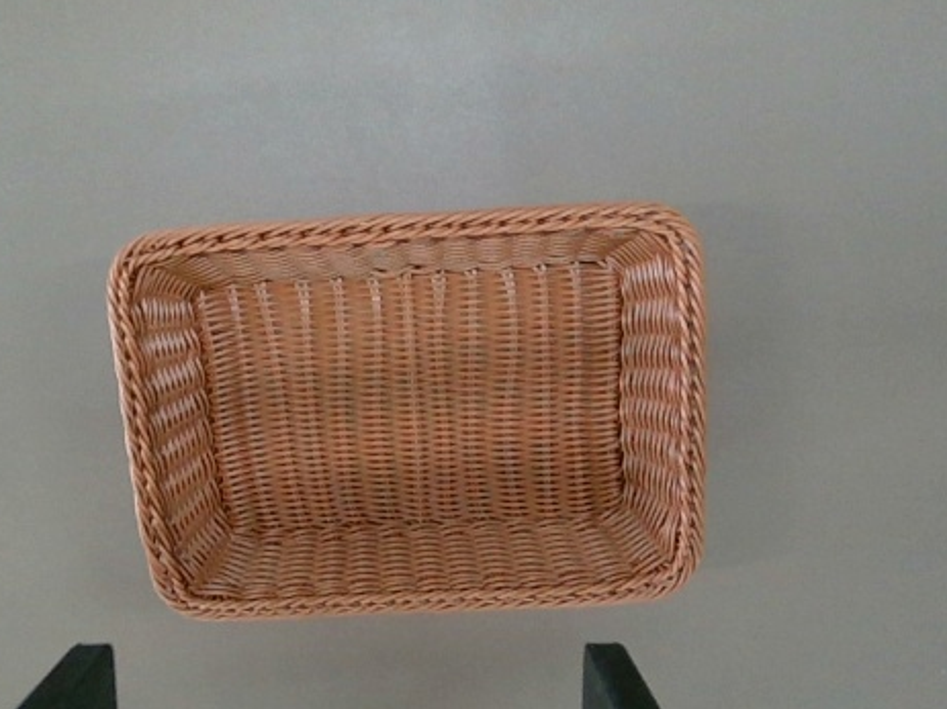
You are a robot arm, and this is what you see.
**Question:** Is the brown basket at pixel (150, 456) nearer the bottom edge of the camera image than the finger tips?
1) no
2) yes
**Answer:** 1

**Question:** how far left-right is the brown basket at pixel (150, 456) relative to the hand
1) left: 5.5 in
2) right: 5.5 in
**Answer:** 1

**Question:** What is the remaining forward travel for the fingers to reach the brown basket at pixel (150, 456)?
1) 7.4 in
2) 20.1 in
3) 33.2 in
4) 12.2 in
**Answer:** 4

